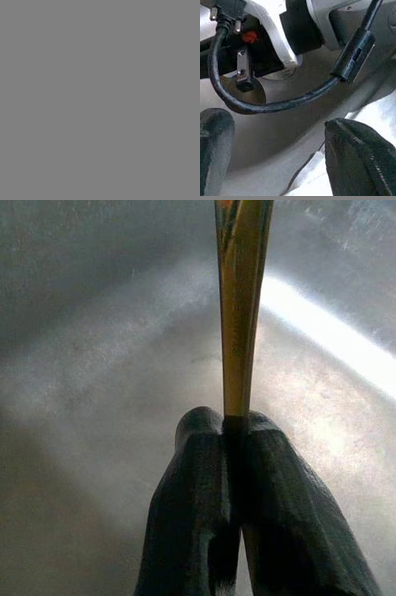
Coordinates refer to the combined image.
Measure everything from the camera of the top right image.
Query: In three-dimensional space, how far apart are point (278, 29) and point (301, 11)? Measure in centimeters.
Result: 2.4 cm
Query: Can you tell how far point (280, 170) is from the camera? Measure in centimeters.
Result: 16.4 cm
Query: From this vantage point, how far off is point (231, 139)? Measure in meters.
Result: 0.101 m
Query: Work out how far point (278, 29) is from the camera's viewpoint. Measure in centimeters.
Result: 23.5 cm
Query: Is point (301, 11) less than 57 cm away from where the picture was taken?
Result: yes
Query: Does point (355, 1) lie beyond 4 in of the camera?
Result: yes
